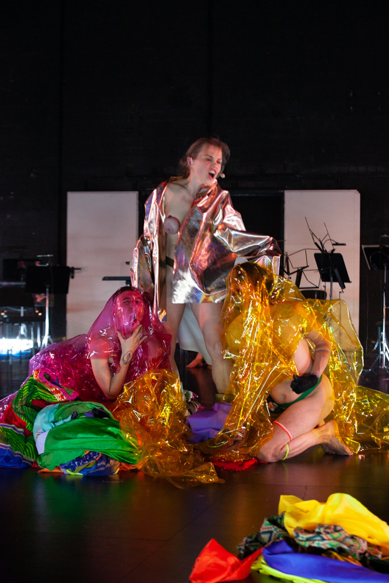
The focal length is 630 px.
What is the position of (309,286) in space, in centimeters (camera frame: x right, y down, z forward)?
(137, -6, 755)

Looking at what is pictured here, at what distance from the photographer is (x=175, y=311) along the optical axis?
123 inches

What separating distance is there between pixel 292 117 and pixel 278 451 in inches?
240

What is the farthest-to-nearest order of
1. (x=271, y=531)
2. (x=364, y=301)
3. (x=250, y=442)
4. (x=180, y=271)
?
(x=364, y=301) > (x=180, y=271) > (x=250, y=442) > (x=271, y=531)

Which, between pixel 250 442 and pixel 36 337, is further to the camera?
pixel 36 337

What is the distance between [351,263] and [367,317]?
68 centimetres

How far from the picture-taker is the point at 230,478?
216 centimetres

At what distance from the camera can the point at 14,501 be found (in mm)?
1865

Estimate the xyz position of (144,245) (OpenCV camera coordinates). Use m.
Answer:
(-0.25, -0.23, 3.16)

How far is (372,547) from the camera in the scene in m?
1.38

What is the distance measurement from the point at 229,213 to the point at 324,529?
1.95 m

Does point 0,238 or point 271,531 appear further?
point 0,238

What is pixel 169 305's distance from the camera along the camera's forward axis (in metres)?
3.12

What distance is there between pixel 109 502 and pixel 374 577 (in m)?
0.87

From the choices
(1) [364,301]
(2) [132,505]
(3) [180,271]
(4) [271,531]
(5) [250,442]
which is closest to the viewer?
(4) [271,531]

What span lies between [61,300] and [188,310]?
5084 mm

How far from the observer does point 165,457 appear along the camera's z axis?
2.21m

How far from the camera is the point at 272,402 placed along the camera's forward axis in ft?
8.45

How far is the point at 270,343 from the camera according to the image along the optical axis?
7.78 ft

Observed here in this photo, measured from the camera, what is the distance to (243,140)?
783cm

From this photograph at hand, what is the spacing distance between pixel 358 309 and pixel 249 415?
5.47 meters

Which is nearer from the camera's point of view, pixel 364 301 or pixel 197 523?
pixel 197 523

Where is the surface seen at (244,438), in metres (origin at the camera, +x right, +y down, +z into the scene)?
(0.18, 0.54, 2.33)
